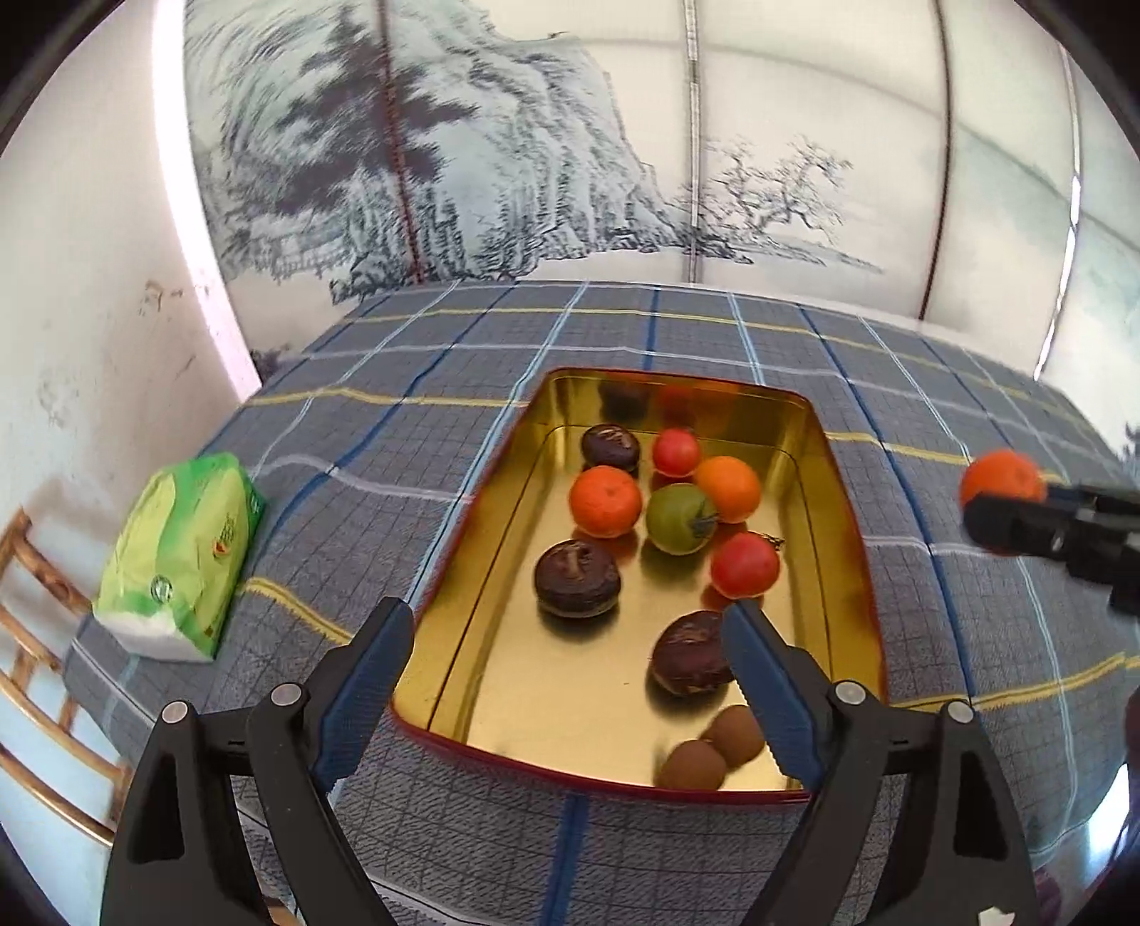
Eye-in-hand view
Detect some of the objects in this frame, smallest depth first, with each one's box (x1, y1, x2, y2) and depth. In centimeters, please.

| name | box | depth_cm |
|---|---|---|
| brown ball | [656, 740, 727, 791] | 13.0 |
| brown ball | [701, 704, 765, 769] | 13.6 |
| dark brown mushroom | [651, 610, 734, 695] | 15.6 |
| gold rectangular tray | [393, 369, 884, 787] | 18.3 |
| red tomato | [710, 532, 781, 600] | 18.9 |
| dark brown mushroom | [534, 539, 621, 618] | 19.0 |
| green fruit | [646, 483, 717, 556] | 20.8 |
| red tomato | [652, 428, 701, 479] | 25.4 |
| dark brown mushroom | [581, 423, 641, 473] | 26.5 |

